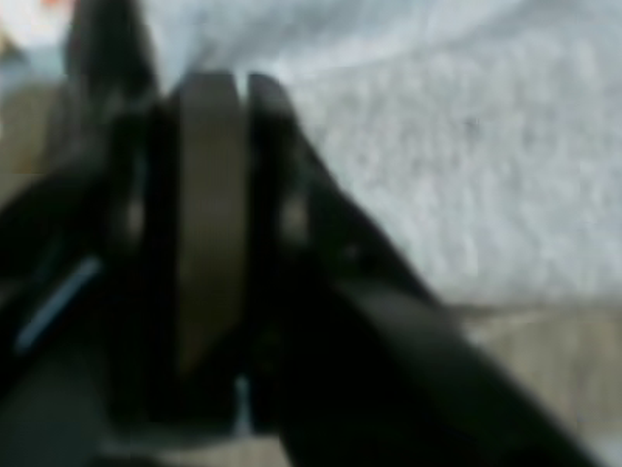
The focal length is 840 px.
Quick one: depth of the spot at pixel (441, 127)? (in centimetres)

Roughly 17.3 centimetres.

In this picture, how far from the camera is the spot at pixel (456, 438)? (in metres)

Looks like 0.067 metres.

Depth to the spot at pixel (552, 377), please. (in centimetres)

18.2 centimetres from the camera.

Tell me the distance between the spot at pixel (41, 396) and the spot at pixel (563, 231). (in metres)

approx 0.124 metres

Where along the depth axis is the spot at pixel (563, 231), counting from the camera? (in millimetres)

I'd estimate 178 millimetres.

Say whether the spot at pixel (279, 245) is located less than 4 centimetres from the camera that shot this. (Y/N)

N

